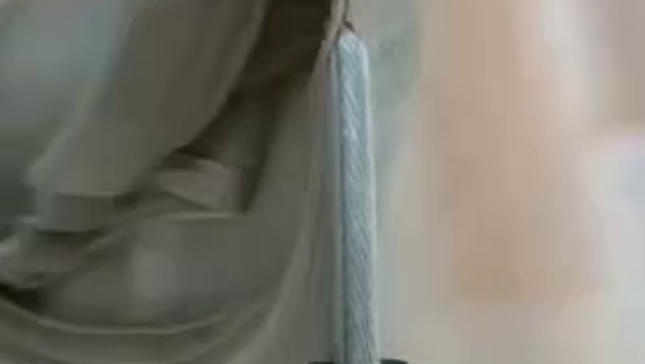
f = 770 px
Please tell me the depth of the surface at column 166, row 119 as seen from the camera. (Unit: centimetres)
19.3
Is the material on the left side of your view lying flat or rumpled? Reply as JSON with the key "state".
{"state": "rumpled"}
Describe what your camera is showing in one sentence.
A blurry close-up shows draped greyish-tan material on the left, a pale, diagonally ridged upright strip near the middle, and an out-of-focus peach and whitish background on the right.
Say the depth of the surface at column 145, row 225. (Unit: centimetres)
19.9
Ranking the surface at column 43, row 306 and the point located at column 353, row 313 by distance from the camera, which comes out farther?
surface at column 43, row 306
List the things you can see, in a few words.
Greyish-tan folds, pale ridged strip, blurred peach background
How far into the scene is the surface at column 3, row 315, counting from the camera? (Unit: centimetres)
19.0
